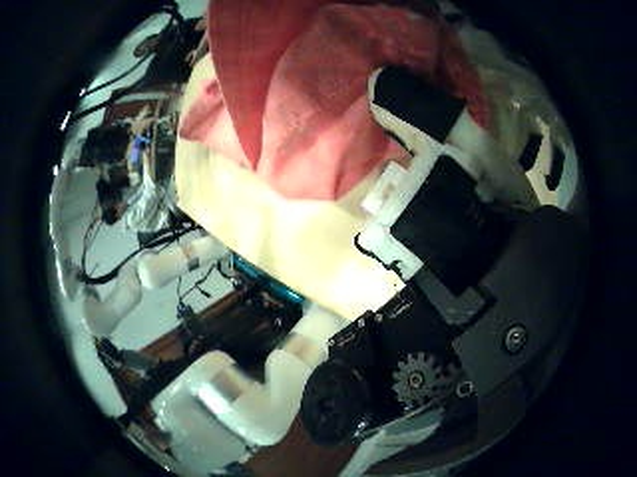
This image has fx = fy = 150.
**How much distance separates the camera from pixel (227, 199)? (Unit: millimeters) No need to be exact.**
358 millimeters.

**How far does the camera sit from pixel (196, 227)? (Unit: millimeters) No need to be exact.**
Depth: 553 millimeters.

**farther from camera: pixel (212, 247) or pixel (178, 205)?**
I'd go with pixel (178, 205).

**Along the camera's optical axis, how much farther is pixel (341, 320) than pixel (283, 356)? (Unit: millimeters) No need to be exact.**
Approximately 97 millimeters.

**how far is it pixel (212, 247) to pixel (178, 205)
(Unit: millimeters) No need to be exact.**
Roughly 448 millimeters in a straight line.

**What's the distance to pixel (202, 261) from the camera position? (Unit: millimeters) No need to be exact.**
I'd say 424 millimeters.

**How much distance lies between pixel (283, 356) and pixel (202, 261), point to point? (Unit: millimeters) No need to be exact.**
About 406 millimeters.

